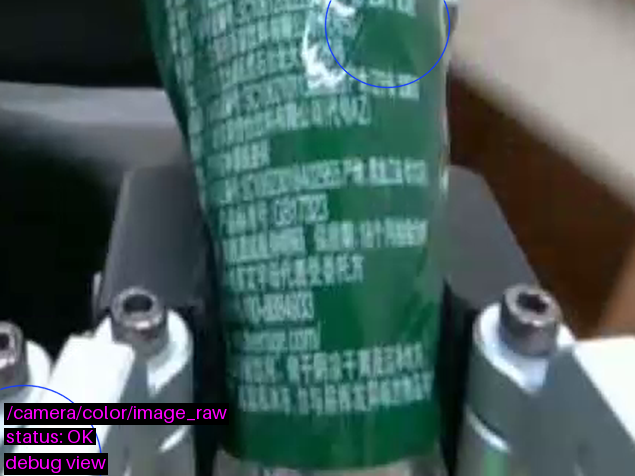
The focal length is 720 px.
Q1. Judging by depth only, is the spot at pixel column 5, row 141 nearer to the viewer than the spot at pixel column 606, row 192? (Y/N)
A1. Y

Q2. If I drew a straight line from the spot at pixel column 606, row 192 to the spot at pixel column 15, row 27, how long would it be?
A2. 73.5 cm

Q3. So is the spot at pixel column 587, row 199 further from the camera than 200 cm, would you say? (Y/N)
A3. N

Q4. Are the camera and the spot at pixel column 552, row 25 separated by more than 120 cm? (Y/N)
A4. N

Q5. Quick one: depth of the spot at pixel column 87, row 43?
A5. 74.0 cm

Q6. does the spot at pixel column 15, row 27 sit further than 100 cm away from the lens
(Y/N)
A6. N

